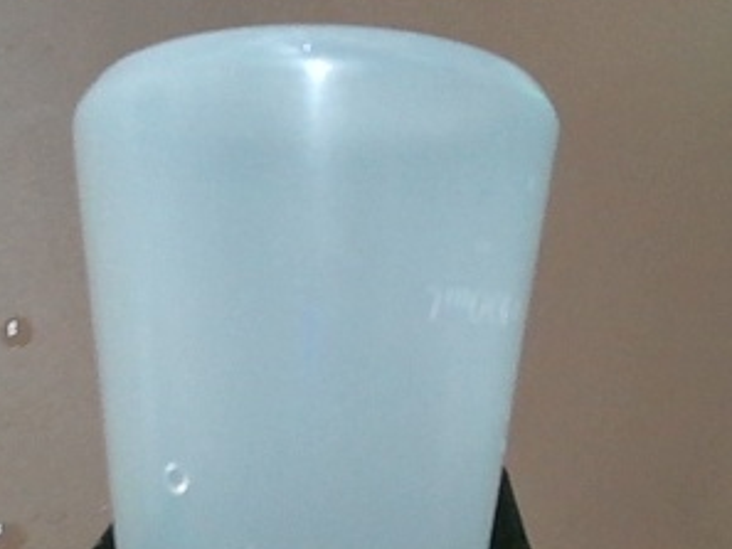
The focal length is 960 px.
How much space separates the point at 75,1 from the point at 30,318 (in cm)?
11.8

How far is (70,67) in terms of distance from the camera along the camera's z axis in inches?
13.43

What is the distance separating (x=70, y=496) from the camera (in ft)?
1.039

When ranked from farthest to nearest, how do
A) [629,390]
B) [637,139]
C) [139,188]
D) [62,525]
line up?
[637,139] → [629,390] → [62,525] → [139,188]

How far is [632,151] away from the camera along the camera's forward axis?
1.333 feet

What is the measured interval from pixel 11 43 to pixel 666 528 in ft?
1.000

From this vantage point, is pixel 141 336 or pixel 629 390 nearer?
pixel 141 336

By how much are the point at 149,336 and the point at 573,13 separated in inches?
13.23

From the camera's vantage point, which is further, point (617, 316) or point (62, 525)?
point (617, 316)

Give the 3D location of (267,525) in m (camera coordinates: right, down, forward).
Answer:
(-0.012, 0.030, 0.121)

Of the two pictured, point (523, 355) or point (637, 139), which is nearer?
point (523, 355)

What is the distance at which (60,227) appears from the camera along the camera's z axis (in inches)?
13.03

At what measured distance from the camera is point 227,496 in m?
0.121

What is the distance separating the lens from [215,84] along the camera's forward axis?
0.118m

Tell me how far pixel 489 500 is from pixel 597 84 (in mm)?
307

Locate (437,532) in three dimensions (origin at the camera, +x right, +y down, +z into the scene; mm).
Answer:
(9, 33, 127)

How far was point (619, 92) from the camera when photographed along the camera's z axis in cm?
41.1

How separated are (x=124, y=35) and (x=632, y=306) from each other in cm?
22.7

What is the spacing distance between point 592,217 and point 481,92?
0.922 feet

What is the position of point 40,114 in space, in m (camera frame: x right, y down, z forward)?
(-0.115, -0.057, 0.335)

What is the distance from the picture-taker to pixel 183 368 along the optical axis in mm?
120

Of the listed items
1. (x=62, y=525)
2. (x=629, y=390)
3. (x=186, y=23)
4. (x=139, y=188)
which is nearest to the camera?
(x=139, y=188)

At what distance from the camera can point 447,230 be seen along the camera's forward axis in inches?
4.85
